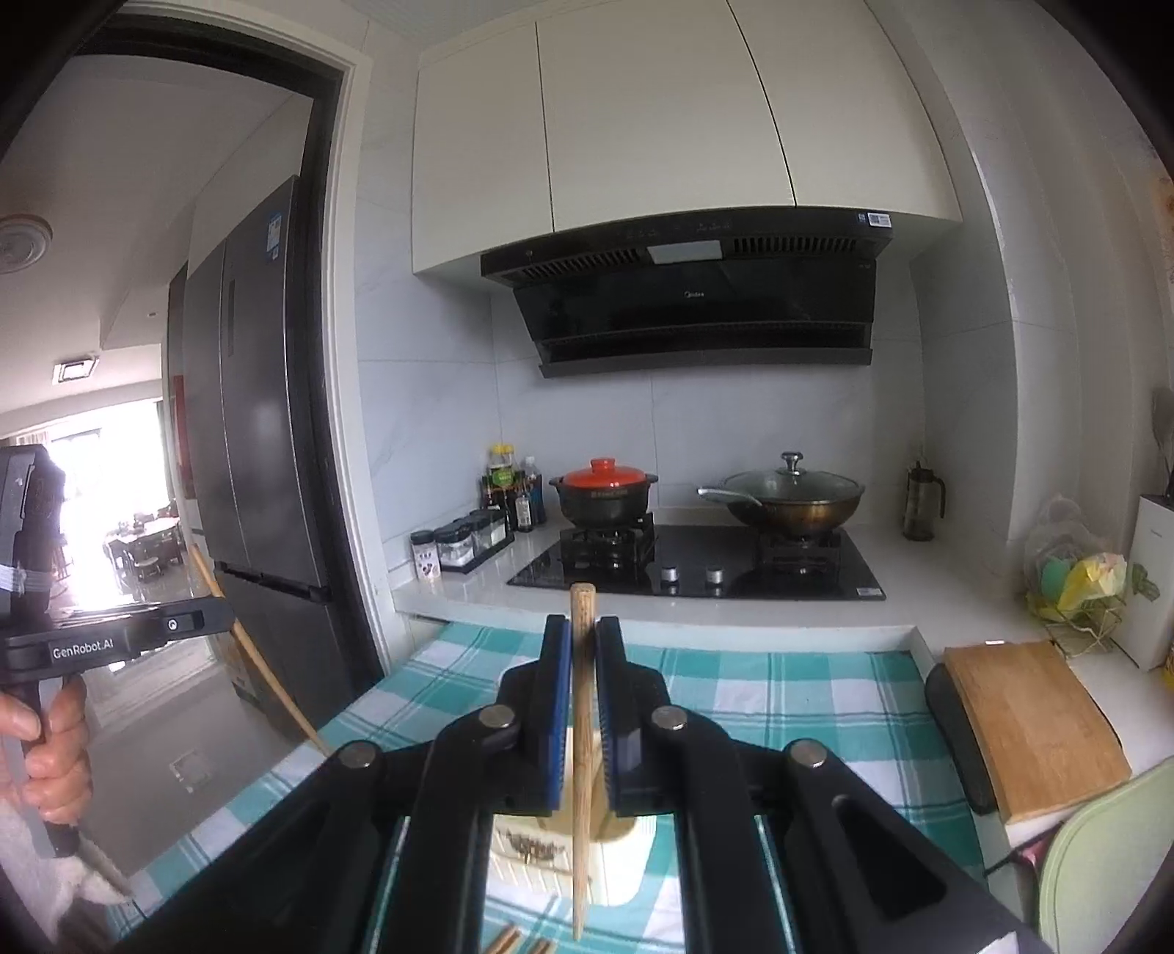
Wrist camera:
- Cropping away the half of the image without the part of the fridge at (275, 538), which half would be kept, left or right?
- Left
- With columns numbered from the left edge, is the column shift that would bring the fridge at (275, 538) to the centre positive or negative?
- Positive
